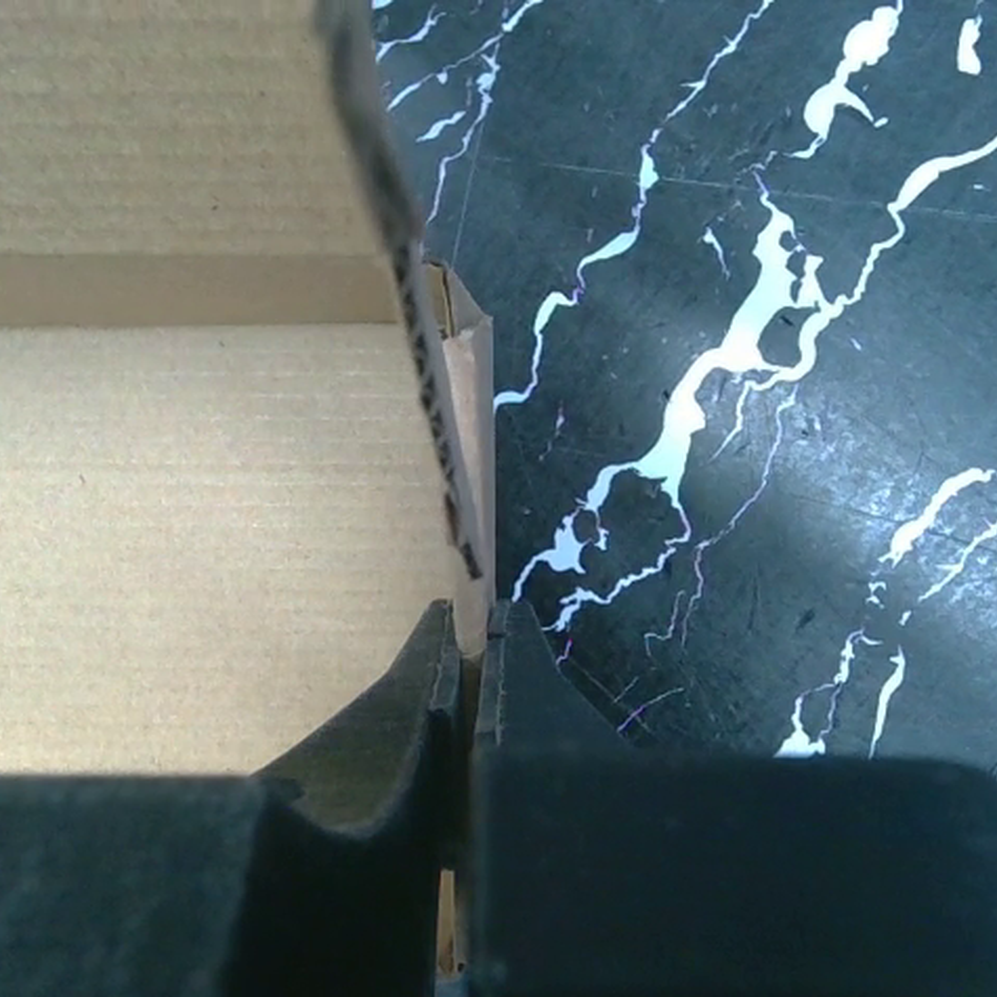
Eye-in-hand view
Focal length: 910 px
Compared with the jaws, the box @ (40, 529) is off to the left.
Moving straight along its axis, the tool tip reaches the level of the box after 0.02 metres.
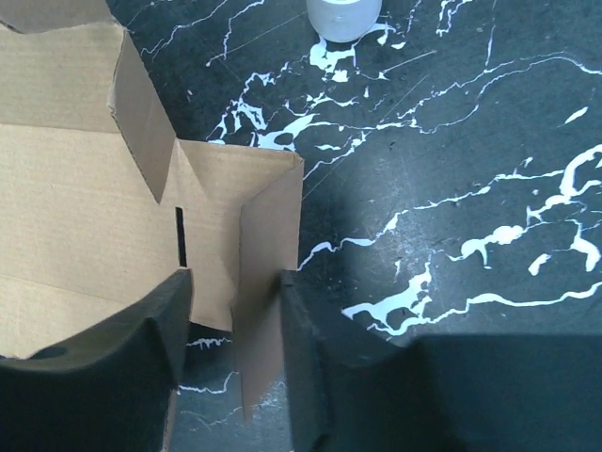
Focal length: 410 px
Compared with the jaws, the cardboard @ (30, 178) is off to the left.
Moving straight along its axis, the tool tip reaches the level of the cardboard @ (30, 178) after 0.07 metres.
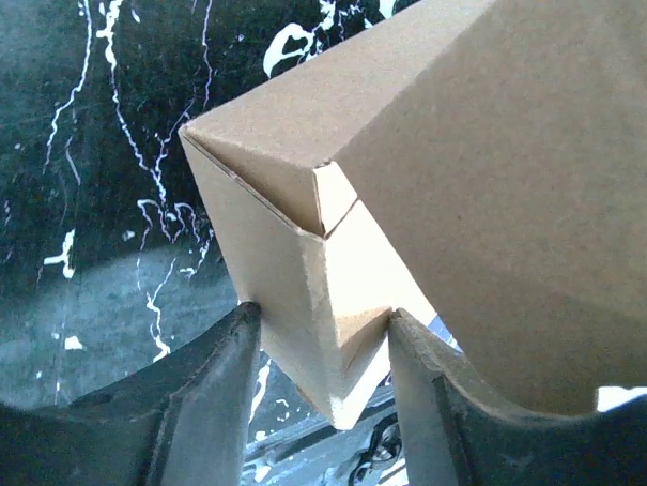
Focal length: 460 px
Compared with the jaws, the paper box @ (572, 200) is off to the right.
